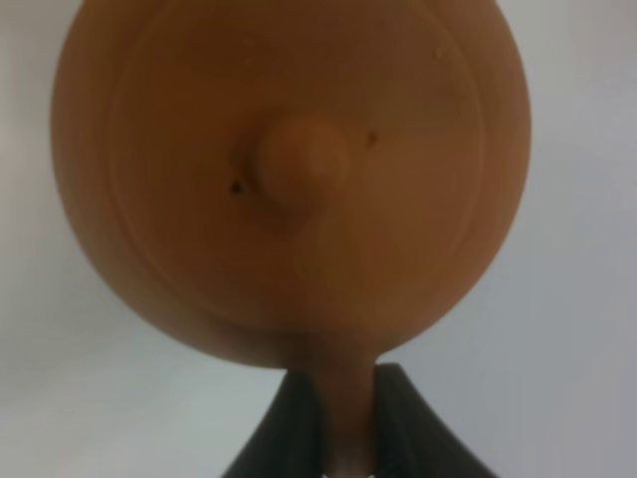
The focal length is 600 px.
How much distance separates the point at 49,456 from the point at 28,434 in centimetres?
1.4

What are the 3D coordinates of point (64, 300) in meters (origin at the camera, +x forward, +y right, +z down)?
(0.168, -0.070, 0.016)

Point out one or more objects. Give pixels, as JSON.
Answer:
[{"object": "brown teapot", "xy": [290, 179]}]

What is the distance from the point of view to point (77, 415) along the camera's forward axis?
189mm

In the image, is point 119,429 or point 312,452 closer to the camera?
point 312,452

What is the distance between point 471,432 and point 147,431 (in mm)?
153

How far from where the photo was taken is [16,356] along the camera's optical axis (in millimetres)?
163

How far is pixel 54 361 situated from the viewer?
174 millimetres

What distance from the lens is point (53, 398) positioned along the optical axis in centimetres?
17.9

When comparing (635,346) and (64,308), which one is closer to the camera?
(64,308)

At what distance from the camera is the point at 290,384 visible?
10.6 centimetres

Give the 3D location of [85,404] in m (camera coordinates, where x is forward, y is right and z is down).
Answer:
(0.190, -0.073, 0.051)

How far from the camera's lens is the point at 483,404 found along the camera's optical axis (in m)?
0.282

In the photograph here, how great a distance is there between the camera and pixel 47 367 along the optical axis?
0.566 ft

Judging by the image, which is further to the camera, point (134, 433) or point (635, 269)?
point (635, 269)

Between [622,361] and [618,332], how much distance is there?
2.2 cm

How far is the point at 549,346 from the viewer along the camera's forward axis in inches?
11.13
